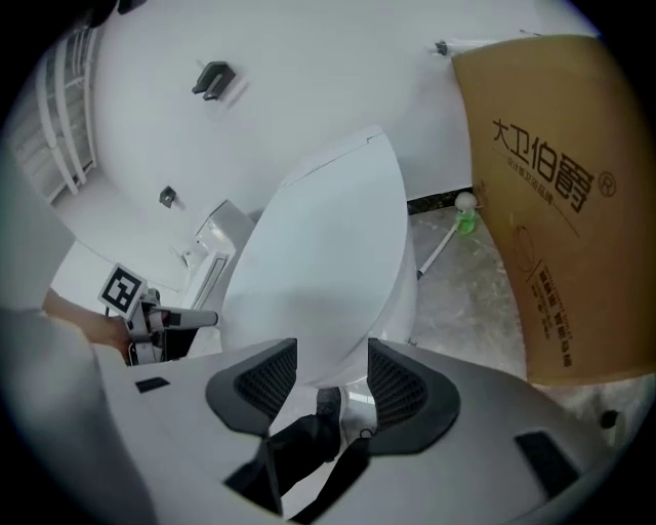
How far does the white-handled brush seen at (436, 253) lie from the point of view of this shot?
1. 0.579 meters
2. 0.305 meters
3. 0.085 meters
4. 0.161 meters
1. 0.579 meters
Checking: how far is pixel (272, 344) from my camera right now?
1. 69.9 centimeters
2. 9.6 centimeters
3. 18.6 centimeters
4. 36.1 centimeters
2. 9.6 centimeters
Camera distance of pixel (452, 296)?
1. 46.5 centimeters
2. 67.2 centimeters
1. 46.5 centimeters
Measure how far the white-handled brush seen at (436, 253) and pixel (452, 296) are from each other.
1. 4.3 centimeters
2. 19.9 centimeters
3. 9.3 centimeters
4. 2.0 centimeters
2. 19.9 centimeters
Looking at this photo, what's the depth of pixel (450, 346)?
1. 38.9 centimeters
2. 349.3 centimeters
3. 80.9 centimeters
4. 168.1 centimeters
1. 38.9 centimeters
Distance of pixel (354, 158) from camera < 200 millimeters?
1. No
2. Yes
1. No
